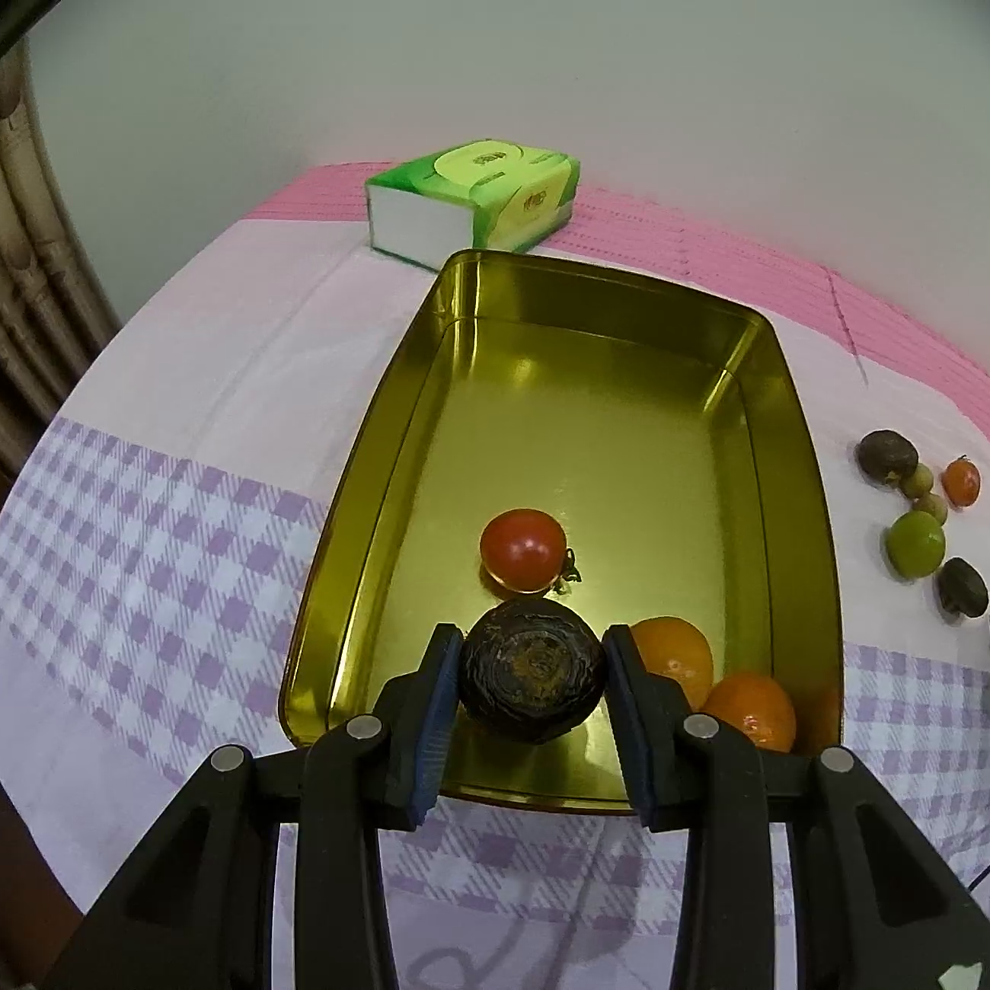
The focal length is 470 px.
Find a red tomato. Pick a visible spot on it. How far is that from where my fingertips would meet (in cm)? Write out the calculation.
Where the fingertips would meet: pixel (532, 640), depth ≈ 13.1 cm
Red tomato: pixel (523, 549), depth ≈ 16.4 cm
Forward = object depth - fingertip depth = 16.4 - 13.1 = 3.3 cm
Right of the fingertips ≈ -0.3 cm
Down from the fingertips ≈ -2.4 cm
Distance = √(forward² + right² + down²) = √(3.3² + (-0.3)² + (-2.4)²) = 4.1 cm
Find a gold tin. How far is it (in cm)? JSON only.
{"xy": [803, 488], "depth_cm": 17.5}
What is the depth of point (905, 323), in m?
0.351
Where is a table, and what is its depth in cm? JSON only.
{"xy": [179, 427], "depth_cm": 20.2}
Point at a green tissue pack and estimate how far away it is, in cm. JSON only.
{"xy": [480, 202], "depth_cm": 22.6}
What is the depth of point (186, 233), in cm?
47.6
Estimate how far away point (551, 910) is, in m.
0.126
